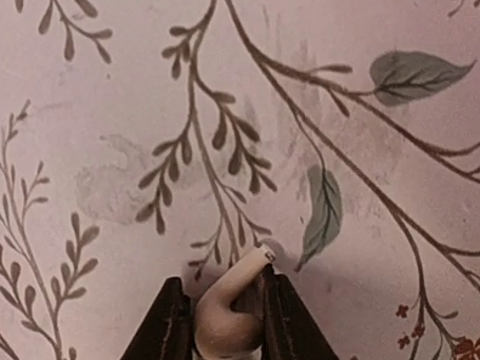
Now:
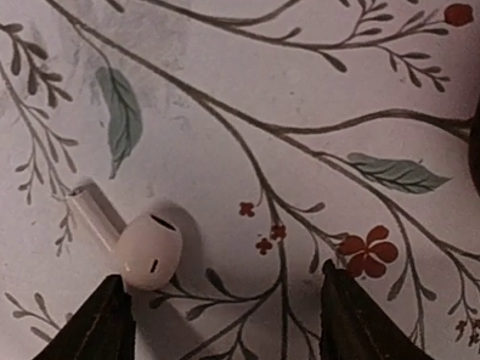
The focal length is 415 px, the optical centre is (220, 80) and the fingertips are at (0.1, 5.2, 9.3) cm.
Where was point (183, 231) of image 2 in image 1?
[344, 323]
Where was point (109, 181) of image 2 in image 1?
[293, 273]
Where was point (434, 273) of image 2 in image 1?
out of view
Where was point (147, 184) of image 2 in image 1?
[328, 280]
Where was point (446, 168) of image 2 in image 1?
out of view
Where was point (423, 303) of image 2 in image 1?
out of view
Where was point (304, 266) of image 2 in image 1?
out of view
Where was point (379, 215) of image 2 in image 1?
out of view
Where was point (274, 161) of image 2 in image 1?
[435, 274]
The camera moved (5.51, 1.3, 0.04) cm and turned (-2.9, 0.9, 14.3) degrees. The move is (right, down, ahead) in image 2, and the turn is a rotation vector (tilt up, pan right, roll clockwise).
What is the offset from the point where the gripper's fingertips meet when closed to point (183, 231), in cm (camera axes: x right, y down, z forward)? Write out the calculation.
In image 1: (344, 323)
Lens distortion: too large to triangulate
Depth by eye ≈ 9.7 cm
Right of the camera ≈ -0.9 cm
Down from the camera ≈ 3.7 cm
From the fingertips = (right, down, depth) − fingertips = (-0.9, 3.7, 9.7) − (0.1, 5.2, 9.3) = (-1.0, -1.5, 0.4) cm
Is that point where the fingertips would close? maybe
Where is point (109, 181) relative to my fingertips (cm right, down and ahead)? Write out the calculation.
In image 1: (293, 273)
Lens distortion: large, but it mostly cancels out here
With the camera's turn undone = (293, 273) rotated by (2.9, -0.9, -14.3) degrees = (327, 225)
Parallax in x = 327 − 109 = 218 px
Pixels from centre = 327 − 220 = 107 px
Depth = (focal length × move right − pixels from centre × move ahead) ÷ parallax = (415 × 5.51 − 107 × 0.04) ÷ 218 = (2286.65 − 4.28) ÷ 218 = 2282.37 ÷ 218 = 10.5 cm
Right of the camera ≈ -2.9 cm
Down from the camera ≈ 2.7 cm
From the fingertips = (right, down, depth) − fingertips = (-2.9, 2.7, 10.5) − (0.1, 5.2, 9.3) = (-3.0, -2.5, 1.2) cm
Is that point where the fingertips would close? no
